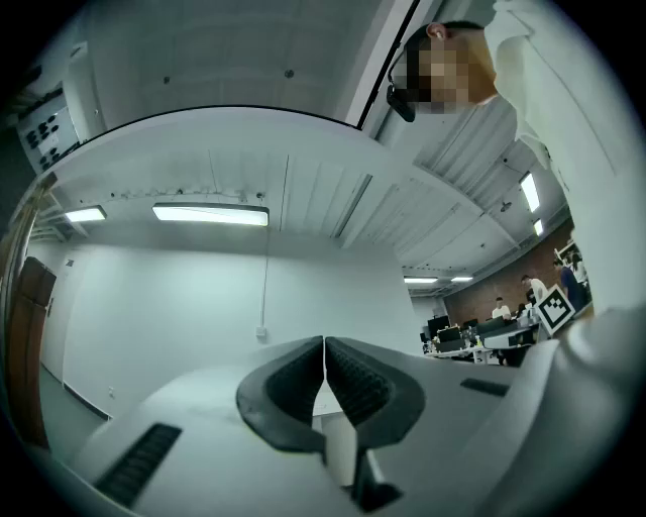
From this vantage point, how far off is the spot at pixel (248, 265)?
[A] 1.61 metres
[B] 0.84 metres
A
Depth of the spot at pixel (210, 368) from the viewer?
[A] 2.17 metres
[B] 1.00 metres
B
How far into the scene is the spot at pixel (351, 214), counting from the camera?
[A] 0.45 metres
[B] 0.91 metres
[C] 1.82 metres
C
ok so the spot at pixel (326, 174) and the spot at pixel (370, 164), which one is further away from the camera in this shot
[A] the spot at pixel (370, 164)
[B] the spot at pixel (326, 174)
B
